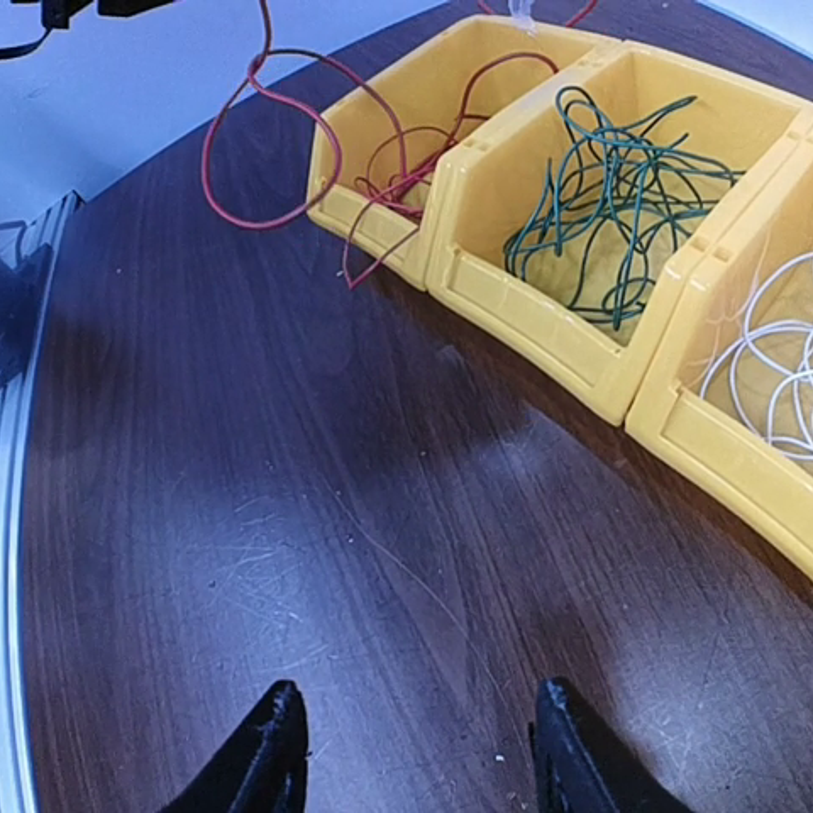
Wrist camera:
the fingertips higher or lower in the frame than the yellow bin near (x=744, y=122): lower
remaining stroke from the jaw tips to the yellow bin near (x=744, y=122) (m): 0.208
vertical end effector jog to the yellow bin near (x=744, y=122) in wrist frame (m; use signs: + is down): -0.123
